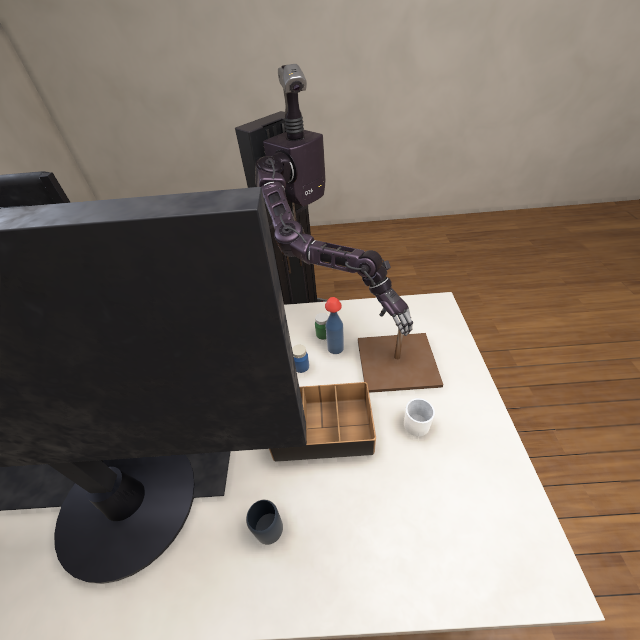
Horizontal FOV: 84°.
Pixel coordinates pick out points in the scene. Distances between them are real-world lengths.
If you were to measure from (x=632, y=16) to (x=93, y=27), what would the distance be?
11.432 feet

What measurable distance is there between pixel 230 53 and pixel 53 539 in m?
2.763

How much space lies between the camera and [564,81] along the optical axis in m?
2.554

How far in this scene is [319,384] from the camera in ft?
3.725

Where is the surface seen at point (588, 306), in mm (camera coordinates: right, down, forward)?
(1768, -89, 2328)

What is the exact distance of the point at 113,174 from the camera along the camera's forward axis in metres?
2.892

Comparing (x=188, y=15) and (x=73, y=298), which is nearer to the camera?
(x=73, y=298)

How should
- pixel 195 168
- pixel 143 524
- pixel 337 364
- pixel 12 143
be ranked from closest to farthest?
pixel 143 524, pixel 337 364, pixel 12 143, pixel 195 168

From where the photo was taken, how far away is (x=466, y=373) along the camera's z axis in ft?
3.698

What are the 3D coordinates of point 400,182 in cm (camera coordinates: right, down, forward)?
(69.1, -118.0, 303.4)

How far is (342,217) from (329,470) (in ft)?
8.768

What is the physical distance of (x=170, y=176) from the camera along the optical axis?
9.583ft

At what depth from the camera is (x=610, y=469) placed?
63.07 inches

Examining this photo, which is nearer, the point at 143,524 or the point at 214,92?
the point at 143,524

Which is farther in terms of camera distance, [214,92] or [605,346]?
[214,92]

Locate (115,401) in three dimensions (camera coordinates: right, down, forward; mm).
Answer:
(-315, 126, 545)

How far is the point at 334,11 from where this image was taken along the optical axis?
2236mm

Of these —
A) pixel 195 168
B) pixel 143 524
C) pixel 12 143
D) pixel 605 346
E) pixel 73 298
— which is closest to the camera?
pixel 73 298

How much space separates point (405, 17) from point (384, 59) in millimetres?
244

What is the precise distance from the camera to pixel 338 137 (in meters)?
2.760

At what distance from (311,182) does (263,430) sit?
39.44 inches

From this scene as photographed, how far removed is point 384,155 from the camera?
287.0 cm

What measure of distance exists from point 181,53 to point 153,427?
2703 millimetres
